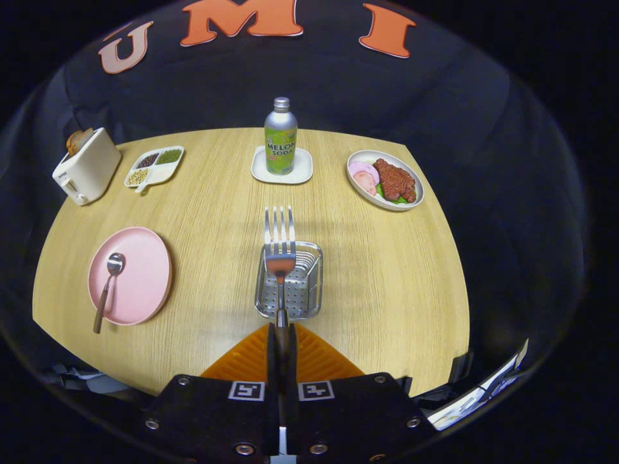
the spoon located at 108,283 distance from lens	25.3 centimetres
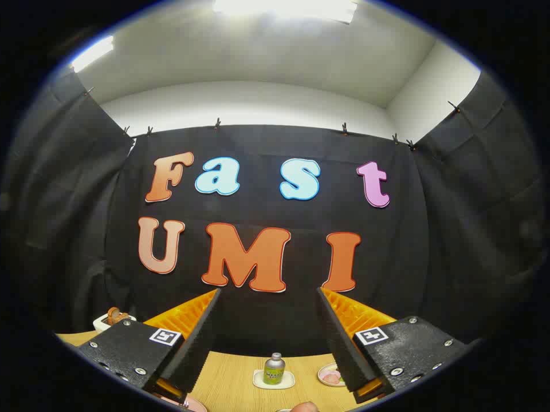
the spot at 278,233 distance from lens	77.4 centimetres
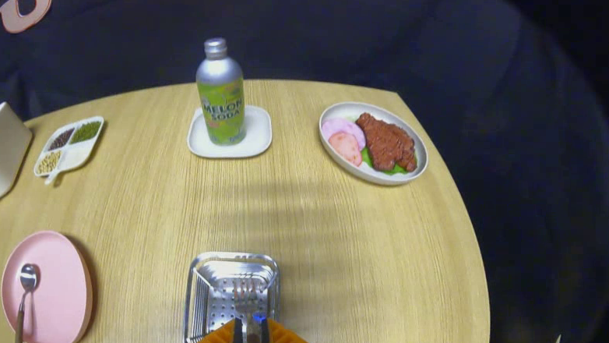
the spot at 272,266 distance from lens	27.0 centimetres
